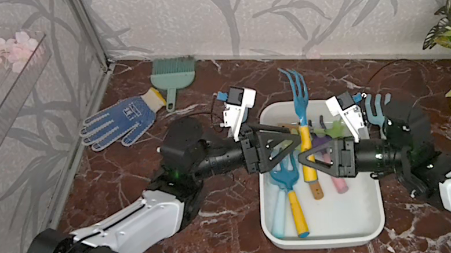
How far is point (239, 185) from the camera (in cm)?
97.6
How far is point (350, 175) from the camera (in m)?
0.694
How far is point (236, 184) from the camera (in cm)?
97.8
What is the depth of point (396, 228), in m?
0.915
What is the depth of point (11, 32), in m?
0.775
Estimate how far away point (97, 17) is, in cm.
115.4
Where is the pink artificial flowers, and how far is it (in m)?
(21, 52), 0.769 m
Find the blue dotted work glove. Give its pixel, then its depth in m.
(133, 116), 1.099 m
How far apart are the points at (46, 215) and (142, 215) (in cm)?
56.6
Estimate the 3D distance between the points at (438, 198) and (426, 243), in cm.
31.2
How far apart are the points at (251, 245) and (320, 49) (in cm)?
60.4
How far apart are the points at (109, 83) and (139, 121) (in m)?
0.194
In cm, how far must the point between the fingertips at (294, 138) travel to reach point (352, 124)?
10.6
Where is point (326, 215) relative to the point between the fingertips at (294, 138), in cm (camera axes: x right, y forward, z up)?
7.1, 16.6, -18.5
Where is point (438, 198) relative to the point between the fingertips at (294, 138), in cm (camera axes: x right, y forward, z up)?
21.0, -13.3, -7.5
